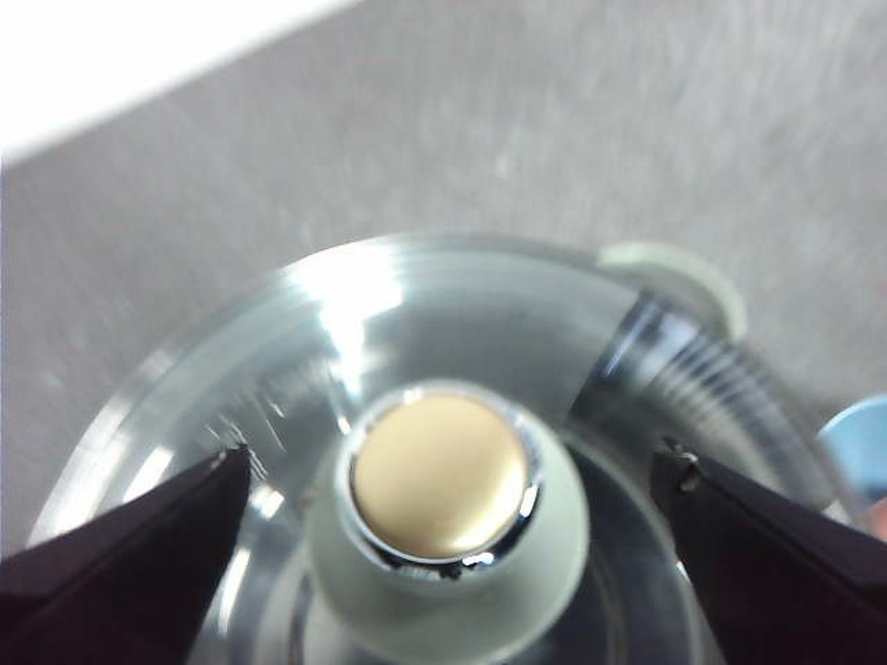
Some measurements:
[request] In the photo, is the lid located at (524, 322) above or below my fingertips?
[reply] The lid located at (524, 322) appears above the fingertips in the photo.
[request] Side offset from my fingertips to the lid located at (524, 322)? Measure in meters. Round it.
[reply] About 0.03 m to the right, I think.
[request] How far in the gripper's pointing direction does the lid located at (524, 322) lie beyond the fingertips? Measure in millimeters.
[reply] 118 mm ahead.
